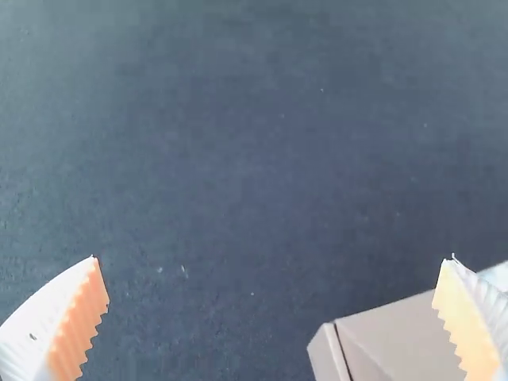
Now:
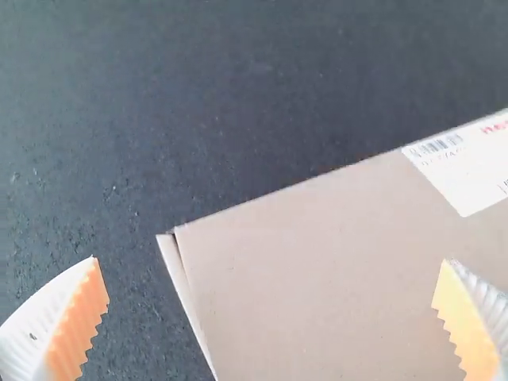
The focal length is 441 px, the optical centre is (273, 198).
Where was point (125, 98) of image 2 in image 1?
[261, 227]
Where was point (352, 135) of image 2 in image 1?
[418, 274]
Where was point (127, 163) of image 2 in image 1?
[263, 276]
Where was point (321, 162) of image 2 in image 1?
[397, 290]
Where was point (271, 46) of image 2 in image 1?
[369, 205]
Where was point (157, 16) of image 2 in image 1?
[285, 166]
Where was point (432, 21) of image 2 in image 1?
[478, 190]
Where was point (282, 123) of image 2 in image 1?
[374, 262]
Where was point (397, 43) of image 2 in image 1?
[452, 208]
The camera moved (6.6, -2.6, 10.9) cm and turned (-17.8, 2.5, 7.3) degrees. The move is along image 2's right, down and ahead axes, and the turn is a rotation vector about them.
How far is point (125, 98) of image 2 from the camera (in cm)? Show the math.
Match in image 1: (261, 227)
Lens distortion: too large to triangulate
Estimated depth ≈ 26.5 cm
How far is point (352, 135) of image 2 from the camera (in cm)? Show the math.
Match in image 1: (418, 274)
Lens distortion: too large to triangulate
Estimated depth ≈ 26.5 cm
